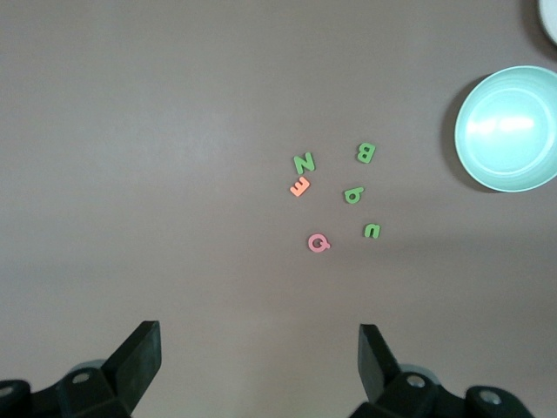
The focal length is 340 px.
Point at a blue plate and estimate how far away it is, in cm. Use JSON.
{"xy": [506, 130], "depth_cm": 56.0}
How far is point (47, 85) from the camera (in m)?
0.579
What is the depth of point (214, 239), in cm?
60.9
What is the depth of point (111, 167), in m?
0.596
